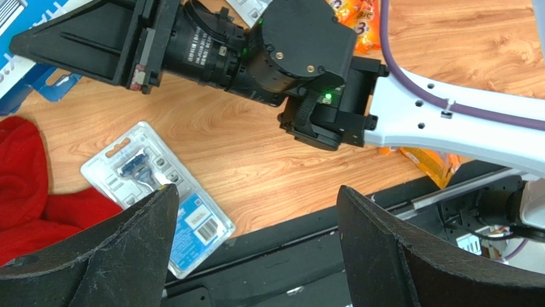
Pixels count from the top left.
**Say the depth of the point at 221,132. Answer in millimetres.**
510 millimetres

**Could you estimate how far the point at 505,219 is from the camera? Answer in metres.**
0.596 metres

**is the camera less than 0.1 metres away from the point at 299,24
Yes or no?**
No

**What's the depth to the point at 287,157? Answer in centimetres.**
54.2 centimetres

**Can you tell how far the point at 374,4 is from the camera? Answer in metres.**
0.570 metres

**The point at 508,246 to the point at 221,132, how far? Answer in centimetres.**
57.2 centimetres

